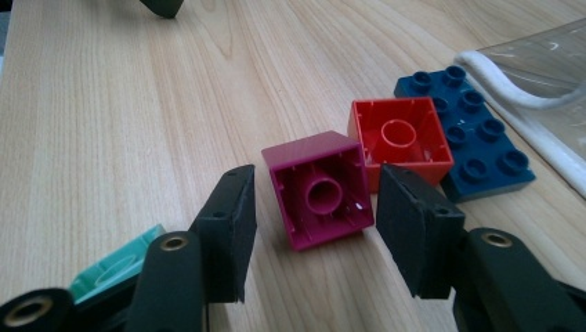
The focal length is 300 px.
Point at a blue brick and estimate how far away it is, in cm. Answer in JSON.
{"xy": [491, 172], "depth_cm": 11.6}
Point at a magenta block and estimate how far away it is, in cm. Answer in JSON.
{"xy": [315, 163], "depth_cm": 9.9}
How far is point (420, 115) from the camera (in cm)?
12.6
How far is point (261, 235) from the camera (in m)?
0.117
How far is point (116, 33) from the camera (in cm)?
18.6
